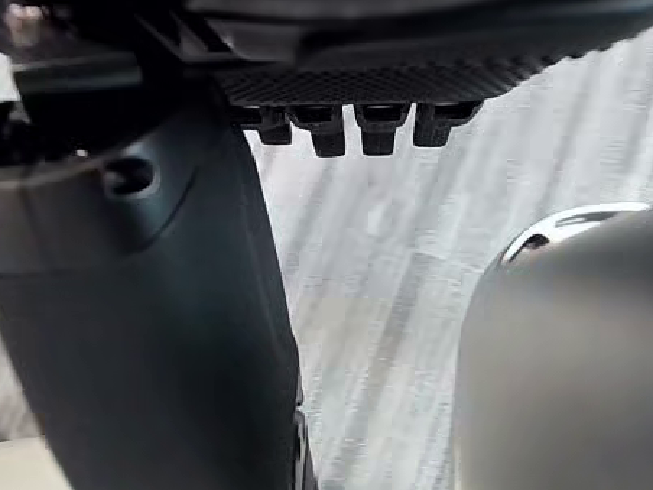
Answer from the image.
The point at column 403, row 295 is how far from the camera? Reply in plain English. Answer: It's roughly 649 millimetres from the lens.
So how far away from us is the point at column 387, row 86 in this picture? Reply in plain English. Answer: Roughly 67 millimetres from the viewpoint.
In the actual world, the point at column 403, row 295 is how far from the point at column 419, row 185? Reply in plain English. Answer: I get 169 millimetres.
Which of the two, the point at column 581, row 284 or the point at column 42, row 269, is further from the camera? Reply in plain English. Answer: The more distant is the point at column 581, row 284.
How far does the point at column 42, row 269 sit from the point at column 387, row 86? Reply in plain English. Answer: Best guess: 53 millimetres.
